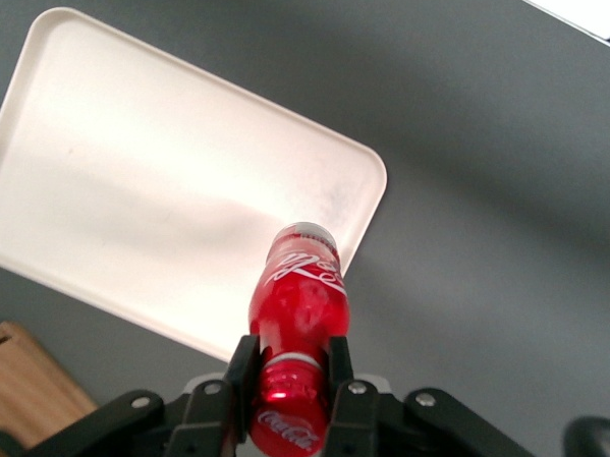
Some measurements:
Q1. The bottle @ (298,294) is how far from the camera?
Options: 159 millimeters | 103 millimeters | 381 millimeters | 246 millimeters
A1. 159 millimeters

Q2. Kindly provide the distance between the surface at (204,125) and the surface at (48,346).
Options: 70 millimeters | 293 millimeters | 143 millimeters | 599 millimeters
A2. 293 millimeters

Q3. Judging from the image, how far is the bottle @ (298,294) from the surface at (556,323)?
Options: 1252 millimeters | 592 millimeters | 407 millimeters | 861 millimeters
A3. 407 millimeters

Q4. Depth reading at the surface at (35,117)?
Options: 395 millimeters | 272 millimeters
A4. 395 millimeters

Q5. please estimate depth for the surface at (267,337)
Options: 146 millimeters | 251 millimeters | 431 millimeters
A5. 146 millimeters

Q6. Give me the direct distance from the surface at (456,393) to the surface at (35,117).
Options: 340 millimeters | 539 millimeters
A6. 539 millimeters

